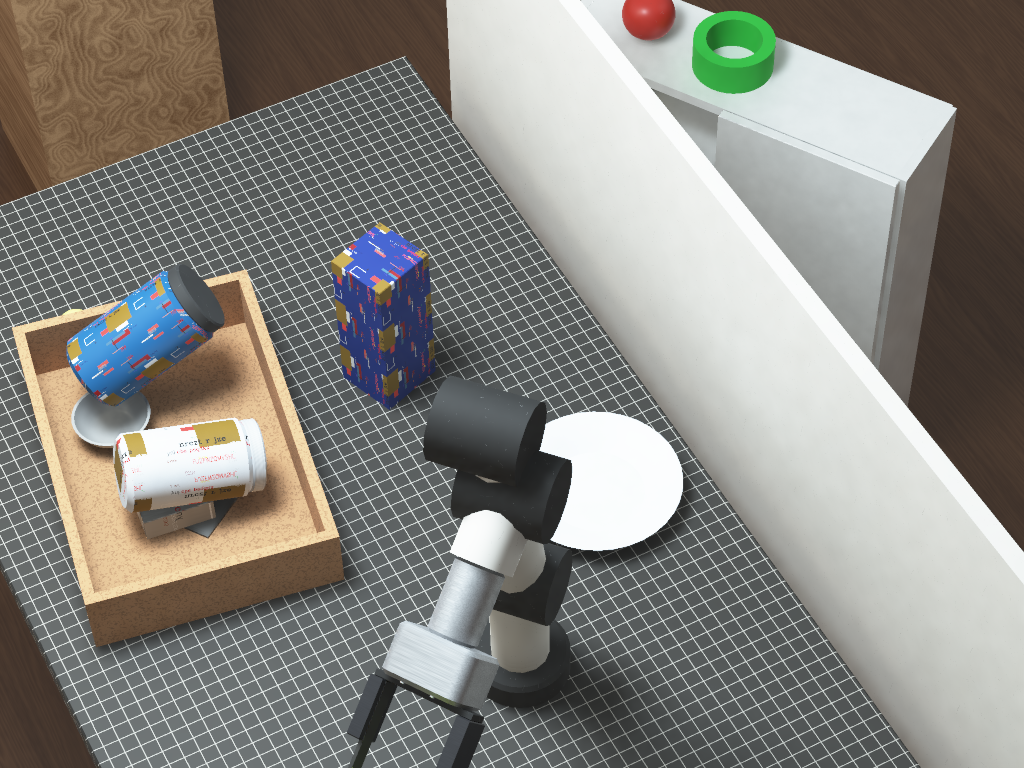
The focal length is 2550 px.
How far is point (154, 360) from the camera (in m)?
2.67
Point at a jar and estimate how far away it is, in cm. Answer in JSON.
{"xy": [144, 335], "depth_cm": 265.6}
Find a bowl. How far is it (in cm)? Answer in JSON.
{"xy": [109, 419], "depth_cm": 275.0}
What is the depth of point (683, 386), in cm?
285.3
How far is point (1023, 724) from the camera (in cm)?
237.2
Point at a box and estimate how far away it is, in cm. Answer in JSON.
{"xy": [384, 315], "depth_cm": 264.4}
